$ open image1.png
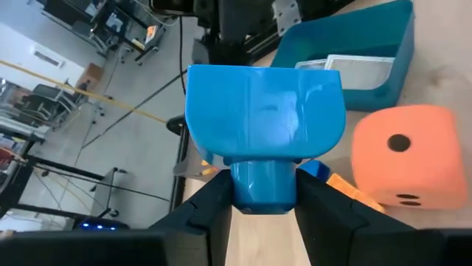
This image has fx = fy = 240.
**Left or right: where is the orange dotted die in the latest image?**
Right.

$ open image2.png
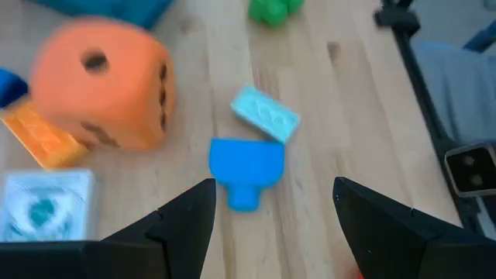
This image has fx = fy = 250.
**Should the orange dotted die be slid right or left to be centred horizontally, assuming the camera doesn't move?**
Right.

